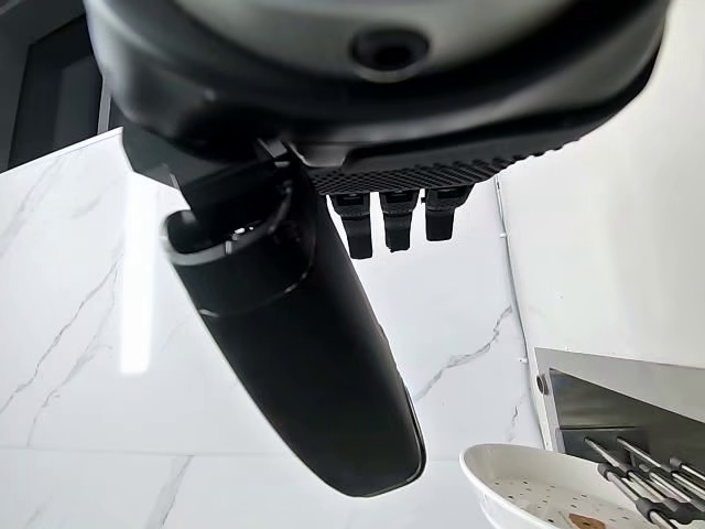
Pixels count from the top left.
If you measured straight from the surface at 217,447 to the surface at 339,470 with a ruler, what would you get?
about 683 mm

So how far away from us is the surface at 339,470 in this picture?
about 76 mm

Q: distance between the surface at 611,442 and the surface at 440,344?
about 273 mm

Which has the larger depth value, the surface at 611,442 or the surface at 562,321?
the surface at 562,321

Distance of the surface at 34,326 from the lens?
about 845 mm

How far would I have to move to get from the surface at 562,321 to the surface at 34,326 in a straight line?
about 1156 mm

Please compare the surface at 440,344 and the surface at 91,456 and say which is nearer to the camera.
the surface at 440,344

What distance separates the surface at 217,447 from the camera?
about 641 mm

